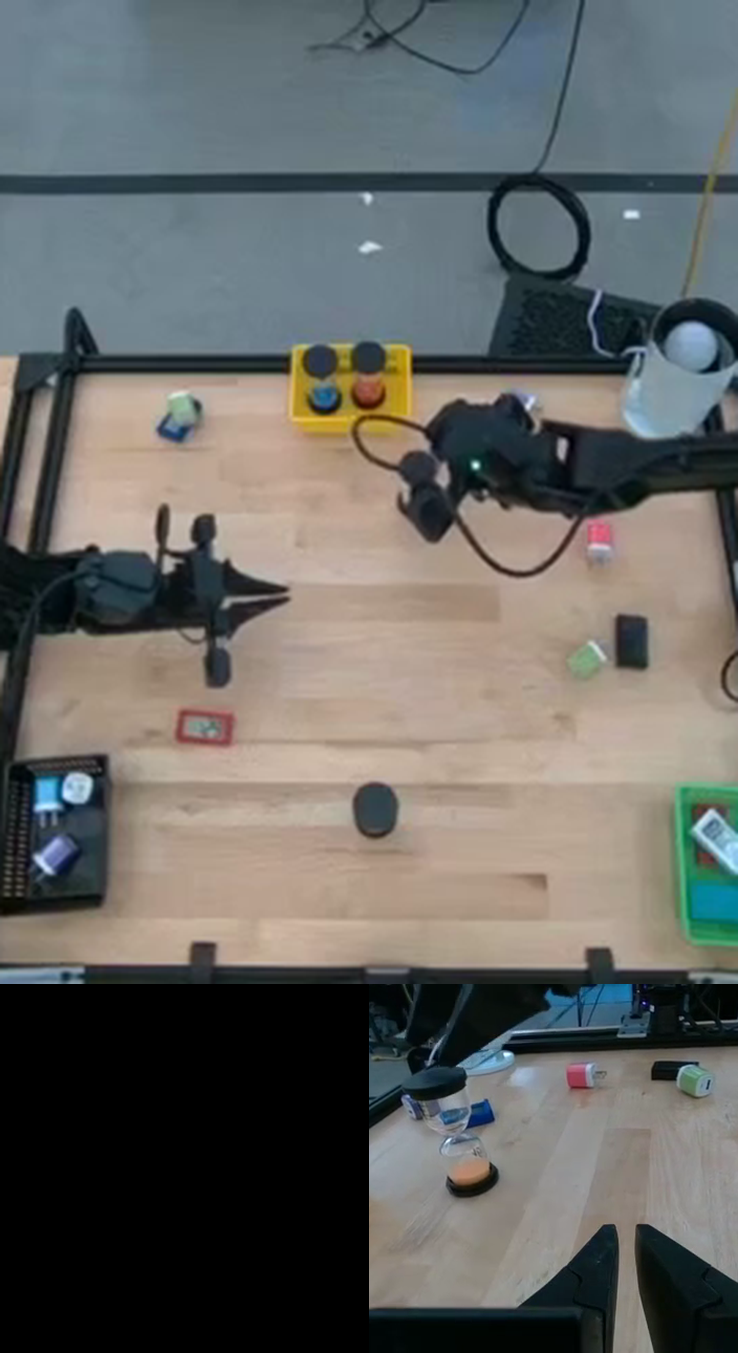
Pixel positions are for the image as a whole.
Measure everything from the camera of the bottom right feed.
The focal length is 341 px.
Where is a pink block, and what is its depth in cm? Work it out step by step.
Location: (581, 1074)
Opposite edges: (566, 1075), (595, 1075)
Apparent size = 595 − 566 = 29 px
Real size ≈ 3.9 cm
Depth = focal length × real size / apparent size = 341 × 3.9 / 29 = 45.9 cm
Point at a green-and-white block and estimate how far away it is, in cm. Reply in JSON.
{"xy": [694, 1080], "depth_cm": 39.7}
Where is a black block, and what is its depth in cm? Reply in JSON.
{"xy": [673, 1068], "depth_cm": 44.8}
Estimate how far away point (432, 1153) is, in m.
0.357
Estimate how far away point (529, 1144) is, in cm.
35.6
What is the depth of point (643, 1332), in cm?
18.2
